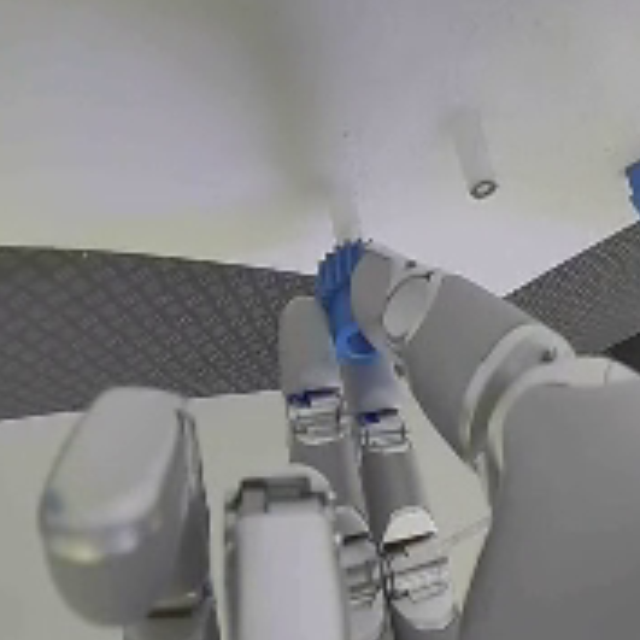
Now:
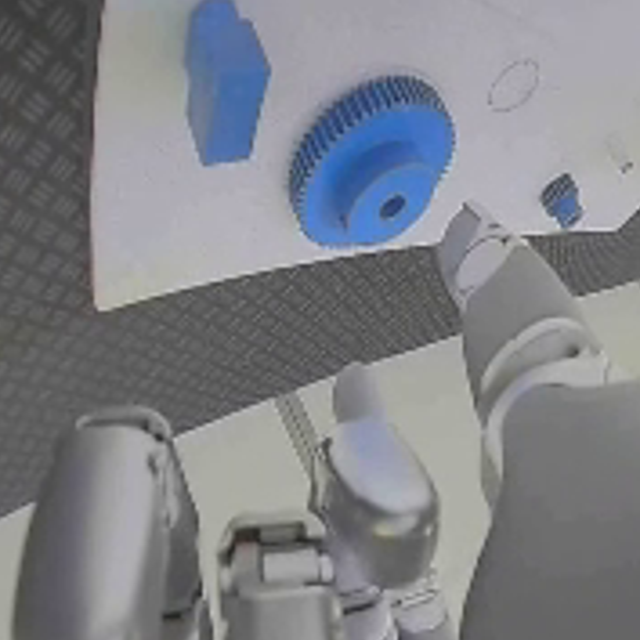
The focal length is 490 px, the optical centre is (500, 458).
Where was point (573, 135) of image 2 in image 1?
[372, 77]
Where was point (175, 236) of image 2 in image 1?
out of view
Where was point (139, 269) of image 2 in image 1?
out of view
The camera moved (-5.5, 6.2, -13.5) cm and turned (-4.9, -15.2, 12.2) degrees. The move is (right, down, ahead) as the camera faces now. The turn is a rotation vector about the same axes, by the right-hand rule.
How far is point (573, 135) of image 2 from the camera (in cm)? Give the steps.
Same point in image 1: (372, 77)
Lens distortion: too large to triangulate
Estimated depth ~ 22.9 cm
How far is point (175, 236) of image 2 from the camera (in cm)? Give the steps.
Same point in image 1: out of view, so can't triangulate
Estimated depth ~ 13.0 cm
